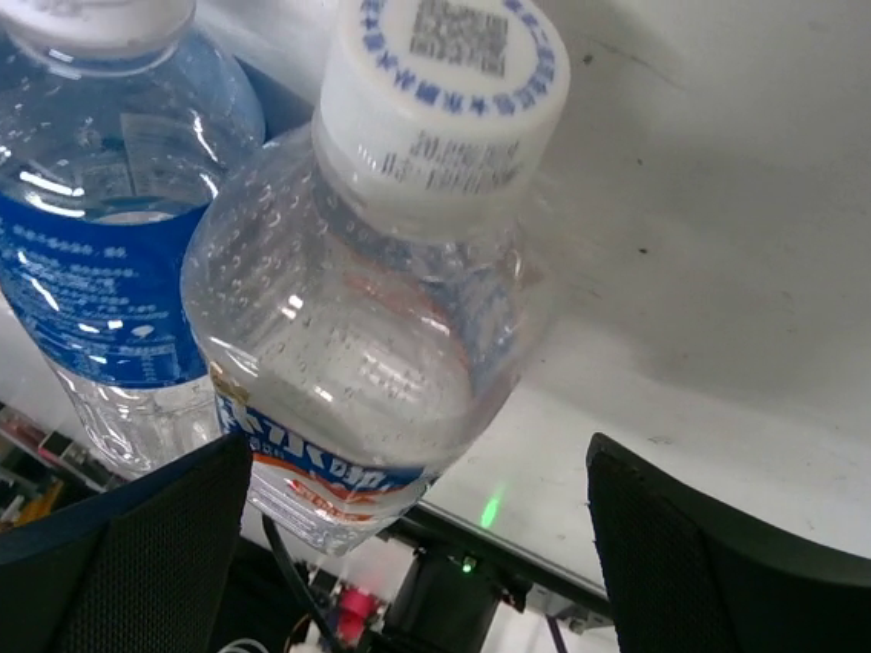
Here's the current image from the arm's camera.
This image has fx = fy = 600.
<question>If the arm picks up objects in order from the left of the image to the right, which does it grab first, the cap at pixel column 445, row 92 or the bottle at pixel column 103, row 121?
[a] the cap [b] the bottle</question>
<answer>b</answer>
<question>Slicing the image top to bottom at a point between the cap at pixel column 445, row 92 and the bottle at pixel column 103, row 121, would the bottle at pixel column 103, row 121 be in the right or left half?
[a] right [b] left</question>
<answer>b</answer>
